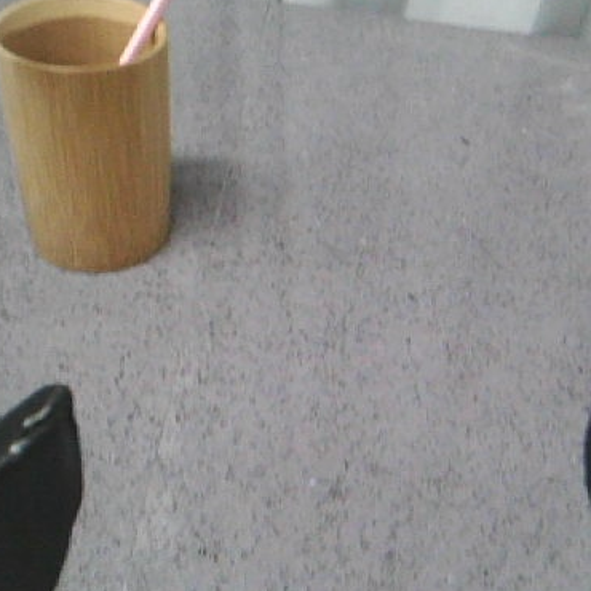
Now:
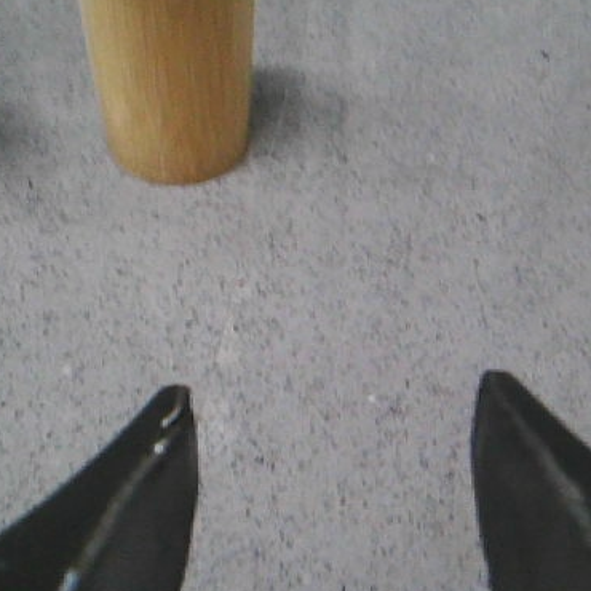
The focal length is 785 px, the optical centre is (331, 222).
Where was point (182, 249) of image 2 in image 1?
[124, 342]
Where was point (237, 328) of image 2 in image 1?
[178, 418]
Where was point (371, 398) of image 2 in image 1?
[311, 482]
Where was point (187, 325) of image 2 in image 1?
[129, 417]
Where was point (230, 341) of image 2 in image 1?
[172, 431]
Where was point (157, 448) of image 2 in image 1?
on the gripper
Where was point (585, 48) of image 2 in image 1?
[502, 134]
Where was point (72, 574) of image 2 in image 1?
on the gripper
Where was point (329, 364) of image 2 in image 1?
[270, 449]
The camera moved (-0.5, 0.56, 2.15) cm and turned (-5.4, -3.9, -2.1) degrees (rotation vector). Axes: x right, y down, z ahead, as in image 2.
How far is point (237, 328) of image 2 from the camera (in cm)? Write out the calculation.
In image 1: (178, 418)
Lens distortion: small
Corrected for the turn = (178, 418) rotated by (5.4, 3.9, 2.1) degrees = (230, 335)
Parallax in x = 230 − 237 = -7 px, too small to triangulate
Depth ≈ 36.5 cm
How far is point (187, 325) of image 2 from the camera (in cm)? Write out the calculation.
In image 1: (129, 417)
Lens distortion: small
Corrected for the turn = (129, 417) rotated by (5.4, 3.9, 2.1) degrees = (183, 331)
Parallax in y = 331 − 325 = 6 px, too small to triangulate
Depth ≈ 36.2 cm
